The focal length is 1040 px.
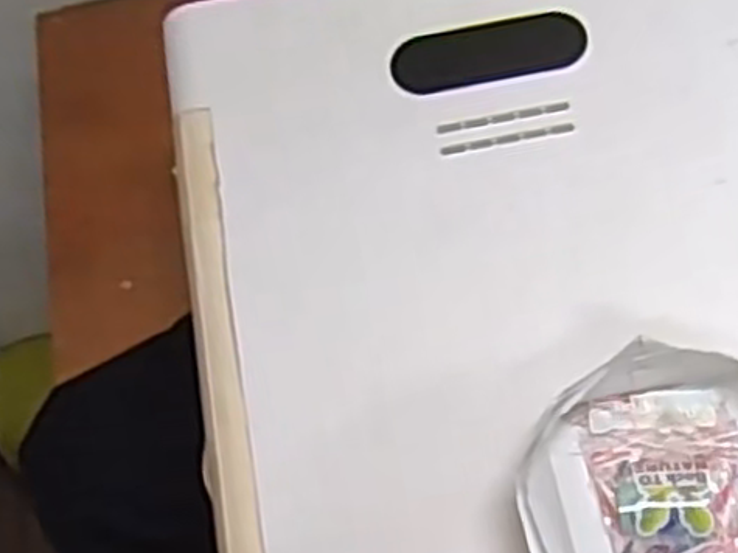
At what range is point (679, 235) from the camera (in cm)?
59.8

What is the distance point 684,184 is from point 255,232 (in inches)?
10.12

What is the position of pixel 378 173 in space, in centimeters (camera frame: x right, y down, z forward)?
(1.1, -6.1, 65.7)

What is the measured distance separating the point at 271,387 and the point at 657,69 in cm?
30.5

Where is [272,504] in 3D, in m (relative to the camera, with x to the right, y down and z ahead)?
(-0.050, 0.127, 0.587)

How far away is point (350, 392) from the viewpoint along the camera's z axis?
60.6 cm

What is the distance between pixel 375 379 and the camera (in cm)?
60.7

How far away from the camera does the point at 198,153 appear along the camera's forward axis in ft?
2.268

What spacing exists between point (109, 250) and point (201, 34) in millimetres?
230

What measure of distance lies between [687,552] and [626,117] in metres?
0.270

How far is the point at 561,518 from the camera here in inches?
20.64

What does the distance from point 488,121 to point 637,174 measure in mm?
99

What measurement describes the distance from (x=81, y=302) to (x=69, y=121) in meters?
0.169

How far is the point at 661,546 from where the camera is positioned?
514 mm

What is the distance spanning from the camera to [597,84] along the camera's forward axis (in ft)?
2.132

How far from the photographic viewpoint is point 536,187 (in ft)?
2.068

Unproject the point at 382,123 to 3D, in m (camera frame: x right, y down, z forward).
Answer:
(0.015, -0.092, 0.669)

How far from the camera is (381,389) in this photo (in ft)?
1.982
